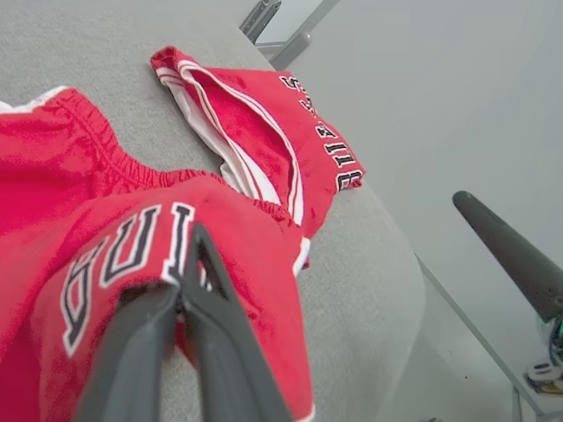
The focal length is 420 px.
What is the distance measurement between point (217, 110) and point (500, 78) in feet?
2.663

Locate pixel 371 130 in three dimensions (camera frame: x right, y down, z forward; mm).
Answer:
(213, -198, 1098)

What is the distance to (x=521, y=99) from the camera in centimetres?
93.6

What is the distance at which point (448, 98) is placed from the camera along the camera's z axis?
1.014 m

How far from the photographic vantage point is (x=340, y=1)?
112.1 centimetres

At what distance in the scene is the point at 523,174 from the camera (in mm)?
965

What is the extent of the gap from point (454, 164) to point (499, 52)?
0.794 ft

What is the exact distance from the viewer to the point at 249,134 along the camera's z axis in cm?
34.5

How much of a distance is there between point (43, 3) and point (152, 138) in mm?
166

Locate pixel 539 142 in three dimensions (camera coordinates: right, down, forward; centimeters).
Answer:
(49.7, -13.6, 93.9)

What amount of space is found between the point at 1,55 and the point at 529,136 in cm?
96.1

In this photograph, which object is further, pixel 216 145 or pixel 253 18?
pixel 253 18

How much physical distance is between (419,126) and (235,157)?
2.645 feet

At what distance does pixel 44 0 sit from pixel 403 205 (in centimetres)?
90.0

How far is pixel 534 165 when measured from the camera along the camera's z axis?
3.124ft

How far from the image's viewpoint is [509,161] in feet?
3.188

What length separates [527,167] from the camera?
95.9 centimetres

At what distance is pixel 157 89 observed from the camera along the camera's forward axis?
36.4 cm

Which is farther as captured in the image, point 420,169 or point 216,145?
point 420,169

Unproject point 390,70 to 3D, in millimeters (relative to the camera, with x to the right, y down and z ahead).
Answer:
(255, -337, 1081)
